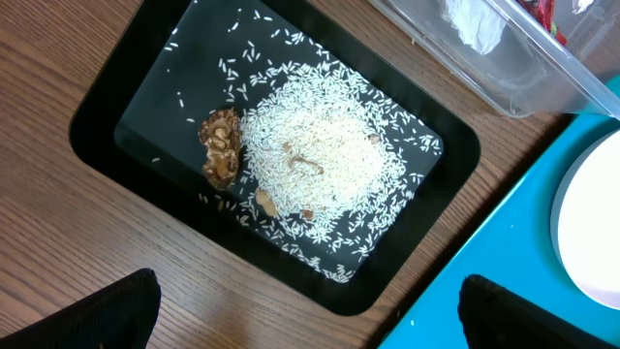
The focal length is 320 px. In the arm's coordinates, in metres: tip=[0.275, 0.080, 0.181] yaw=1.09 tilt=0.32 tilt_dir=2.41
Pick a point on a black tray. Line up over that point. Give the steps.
Black tray: at (127, 107)
Where the gripper would land: (292, 183)
Error right in the image: about -0.136 m
Error up in the image: about 0.063 m
Image right, in the arm's axes = (cos(yaw), sin(yaw)) = (cos(1.09), sin(1.09)) = (0.462, 0.887)
Image up, in the arm's axes = (-sin(yaw), cos(yaw)) = (-0.887, 0.462)
Move = error right * image right + error up * image up = -0.136 * (0.462, 0.887) + 0.063 * (-0.887, 0.462) = (-0.119, -0.092) m
Goal = tip + move = (0.275, 0.080) + (-0.119, -0.092) = (0.156, -0.012) m
Length of the move = sqrt((-0.119)^2 + (-0.092)^2) = 0.150 m
Lined up already (within 0.02 m)? 0.150 >= 0.02, so no
